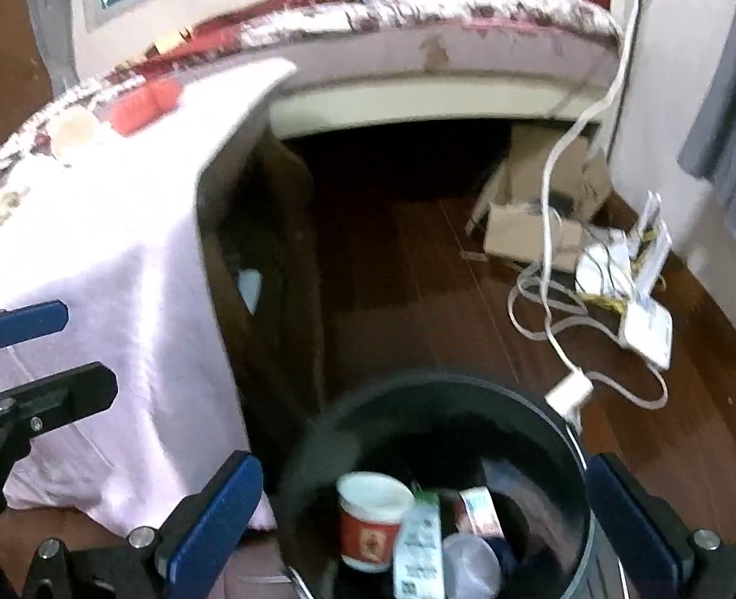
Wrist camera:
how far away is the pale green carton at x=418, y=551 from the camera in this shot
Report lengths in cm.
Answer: Around 32.9 centimetres.
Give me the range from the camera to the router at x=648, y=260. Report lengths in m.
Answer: 0.599 metres.
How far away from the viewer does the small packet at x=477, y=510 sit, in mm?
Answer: Depth: 396 millimetres.
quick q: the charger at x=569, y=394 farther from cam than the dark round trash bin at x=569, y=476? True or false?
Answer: true
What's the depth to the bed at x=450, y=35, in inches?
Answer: Depth: 24.0 inches.
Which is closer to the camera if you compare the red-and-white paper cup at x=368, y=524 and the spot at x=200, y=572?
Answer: the spot at x=200, y=572
